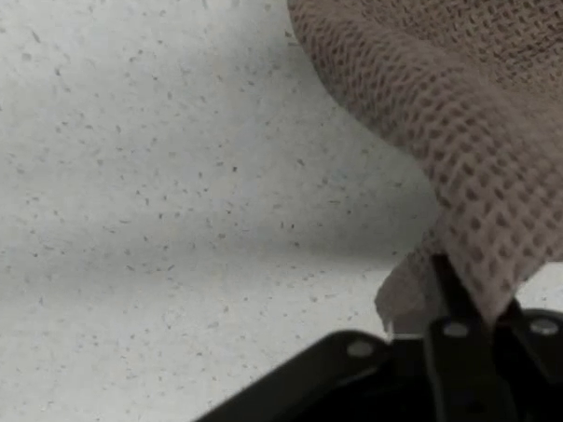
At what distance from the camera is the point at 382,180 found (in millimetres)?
301

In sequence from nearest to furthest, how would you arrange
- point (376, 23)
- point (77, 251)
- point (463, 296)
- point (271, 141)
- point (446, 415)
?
point (446, 415) < point (463, 296) < point (376, 23) < point (271, 141) < point (77, 251)

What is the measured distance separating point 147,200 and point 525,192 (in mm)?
205

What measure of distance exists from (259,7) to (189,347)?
7.27 inches

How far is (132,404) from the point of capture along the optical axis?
15.46 inches

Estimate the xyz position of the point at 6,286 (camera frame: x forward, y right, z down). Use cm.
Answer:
(35.4, -13.7, 3.8)

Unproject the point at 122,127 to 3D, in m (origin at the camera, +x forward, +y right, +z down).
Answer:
(0.300, -0.068, -0.036)

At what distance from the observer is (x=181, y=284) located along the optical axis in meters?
0.343

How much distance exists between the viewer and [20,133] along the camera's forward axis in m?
0.306

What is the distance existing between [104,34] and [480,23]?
147 mm

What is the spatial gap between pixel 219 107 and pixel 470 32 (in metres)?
0.106

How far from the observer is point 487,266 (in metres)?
0.142

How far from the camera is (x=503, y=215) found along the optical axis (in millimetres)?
147

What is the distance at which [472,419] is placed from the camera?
9.0 centimetres

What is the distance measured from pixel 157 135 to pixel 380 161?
0.319 feet

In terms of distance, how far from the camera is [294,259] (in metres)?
0.329

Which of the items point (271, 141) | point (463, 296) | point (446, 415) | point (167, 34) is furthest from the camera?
point (271, 141)

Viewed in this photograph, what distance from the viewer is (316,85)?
281 millimetres

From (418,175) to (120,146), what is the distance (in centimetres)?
13.2

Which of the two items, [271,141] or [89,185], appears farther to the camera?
[89,185]

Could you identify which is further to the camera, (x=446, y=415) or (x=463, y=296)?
(x=463, y=296)

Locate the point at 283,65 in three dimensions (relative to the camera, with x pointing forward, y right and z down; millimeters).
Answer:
(278, 1, -59)

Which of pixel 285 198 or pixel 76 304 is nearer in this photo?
pixel 285 198
